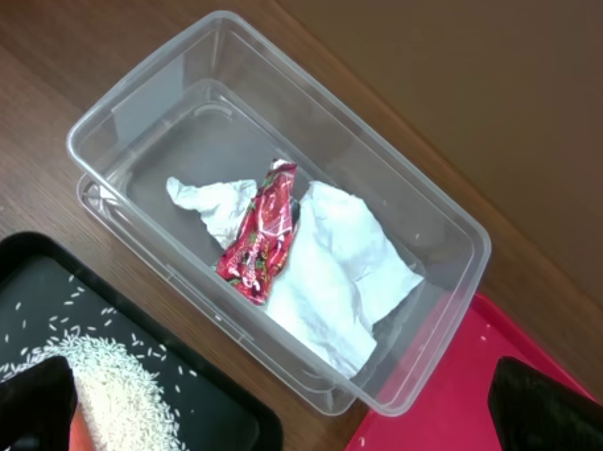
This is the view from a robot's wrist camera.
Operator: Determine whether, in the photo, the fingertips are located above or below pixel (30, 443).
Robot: above
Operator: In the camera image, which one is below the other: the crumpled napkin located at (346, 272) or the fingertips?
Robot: the fingertips
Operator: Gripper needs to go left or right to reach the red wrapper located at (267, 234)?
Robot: left
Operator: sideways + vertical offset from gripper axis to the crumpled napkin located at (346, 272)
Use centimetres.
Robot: right by 5.8 cm, then down by 14.7 cm
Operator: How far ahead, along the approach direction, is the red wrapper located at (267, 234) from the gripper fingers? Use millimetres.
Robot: 269 mm
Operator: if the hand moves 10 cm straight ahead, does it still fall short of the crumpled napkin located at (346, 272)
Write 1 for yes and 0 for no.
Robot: 1
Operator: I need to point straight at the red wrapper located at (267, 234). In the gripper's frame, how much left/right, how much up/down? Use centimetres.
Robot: left by 1.6 cm, then down by 10.0 cm
